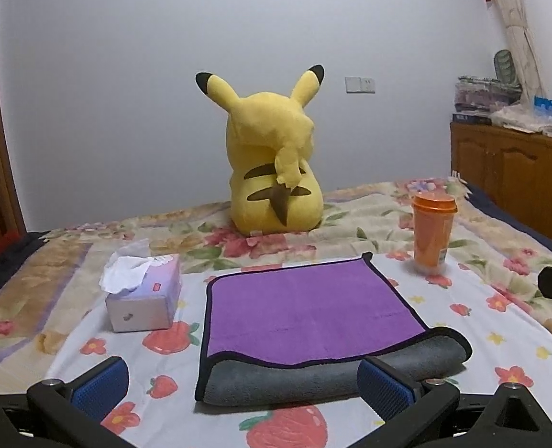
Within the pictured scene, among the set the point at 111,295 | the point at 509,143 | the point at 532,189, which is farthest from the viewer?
the point at 509,143

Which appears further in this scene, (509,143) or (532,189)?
(509,143)

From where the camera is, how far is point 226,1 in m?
1.586

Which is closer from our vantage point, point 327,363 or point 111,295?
point 327,363

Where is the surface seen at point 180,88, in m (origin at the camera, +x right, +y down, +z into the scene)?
(-0.470, -0.706, 1.682)

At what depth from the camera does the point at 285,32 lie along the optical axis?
1684 mm

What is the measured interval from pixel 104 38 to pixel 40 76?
41.0 centimetres

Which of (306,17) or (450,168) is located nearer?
(306,17)

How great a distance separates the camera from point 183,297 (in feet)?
1.836

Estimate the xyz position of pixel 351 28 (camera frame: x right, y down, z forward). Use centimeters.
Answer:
(42.6, -108.9, 171.8)

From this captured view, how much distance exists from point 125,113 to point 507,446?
75.37 inches

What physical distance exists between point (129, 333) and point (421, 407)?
0.468m

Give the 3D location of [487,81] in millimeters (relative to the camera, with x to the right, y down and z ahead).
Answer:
(1148, -811, 1573)

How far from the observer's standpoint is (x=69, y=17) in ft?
4.719

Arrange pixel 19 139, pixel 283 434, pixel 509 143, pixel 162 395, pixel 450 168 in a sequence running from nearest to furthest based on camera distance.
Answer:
1. pixel 283 434
2. pixel 162 395
3. pixel 509 143
4. pixel 19 139
5. pixel 450 168

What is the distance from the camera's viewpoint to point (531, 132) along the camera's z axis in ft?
4.275

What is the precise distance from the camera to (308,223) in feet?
2.861

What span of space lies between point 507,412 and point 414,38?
85.93 inches

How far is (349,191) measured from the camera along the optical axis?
1.163m

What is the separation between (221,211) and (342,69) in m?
1.205

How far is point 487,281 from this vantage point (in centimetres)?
57.8

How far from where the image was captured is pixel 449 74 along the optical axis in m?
1.848

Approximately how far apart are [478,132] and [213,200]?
4.957 ft
